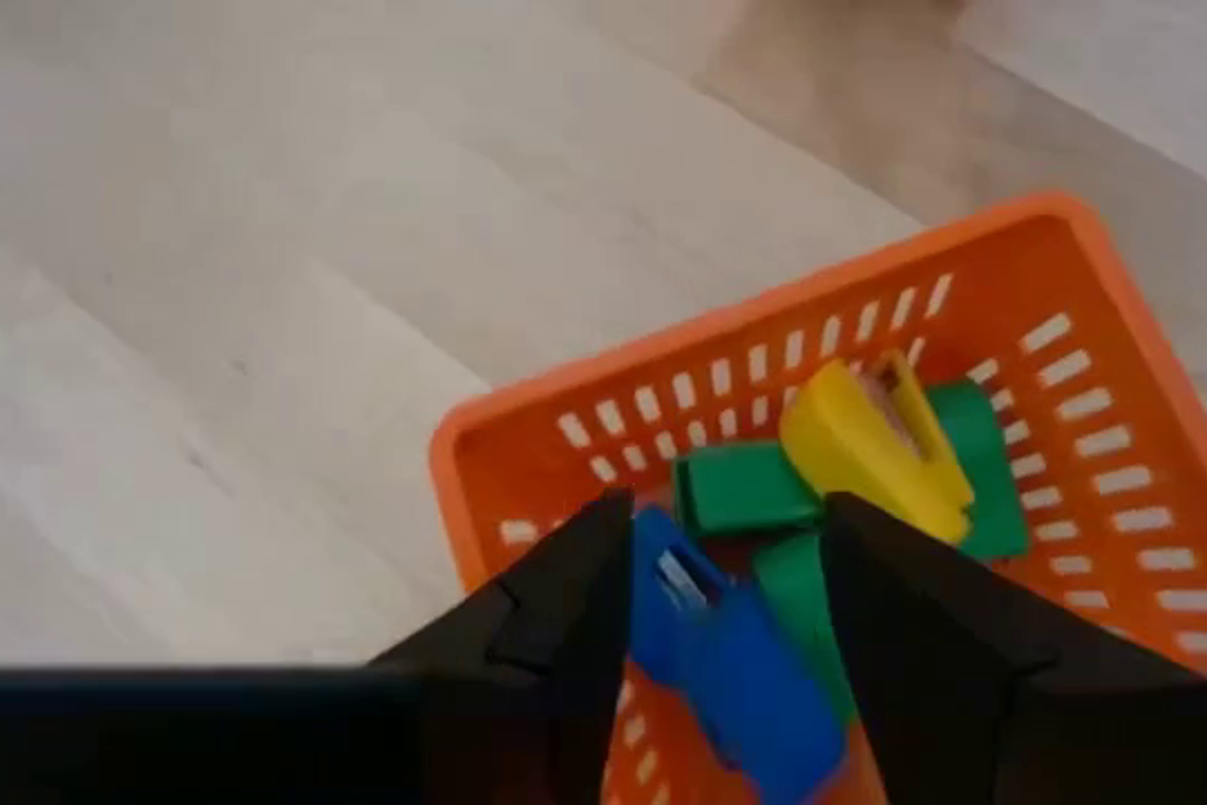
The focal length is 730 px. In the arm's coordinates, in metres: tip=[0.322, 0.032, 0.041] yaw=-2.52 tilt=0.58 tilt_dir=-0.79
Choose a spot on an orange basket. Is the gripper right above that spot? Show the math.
Orange basket: pixel (1118, 425)
Going straight down, the gripper lands at: (738, 531)
Gap right in the picture ≈ 0.063 m
Gap up in the picture ≈ 0.016 m
Picture right, in the arm's axes = (cos(yaw), sin(yaw)) = (cos(-2.52), sin(-2.52)) = (-0.813, -0.582)
Picture up, in the arm's axes = (-sin(yaw), cos(yaw)) = (0.582, -0.813)
Move = gap right × picture right + gap up × picture up = 0.063 × (-0.813, -0.582) + 0.016 × (0.582, -0.813) = (-0.042, -0.050) m
Target = tip + move = (0.322, 0.032) + (-0.042, -0.050) = (0.280, -0.018) m
Distance to move = √((-0.042)² + (-0.050)²) = 0.065 m
Lined up (within 0.02 m)? 0.065 ≥ 0.02, so no
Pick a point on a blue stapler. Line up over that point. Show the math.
Blue stapler: pixel (676, 586)
Going straight down, the gripper lands at: (738, 531)
Gap right in the picture ≈ -0.011 m
Gap up in the picture ≈ -0.010 m
Picture right, in the arm's axes = (cos(yaw), sin(yaw)) = (cos(-2.52), sin(-2.52)) = (-0.813, -0.582)
Picture up, in the arm's axes = (-sin(yaw), cos(yaw)) = (0.582, -0.813)
Move = gap right × picture right + gap up × picture up = -0.011 × (-0.813, -0.582) + (-0.010) × (0.582, -0.813) = (0.003, 0.015) m
Target = tip + move = (0.322, 0.032) + (0.003, 0.015) = (0.325, 0.047) m
Distance to move = √(0.003² + 0.015²) = 0.015 m
Lined up before the move (within 0.02 m)? 0.015 < 0.02, so yes
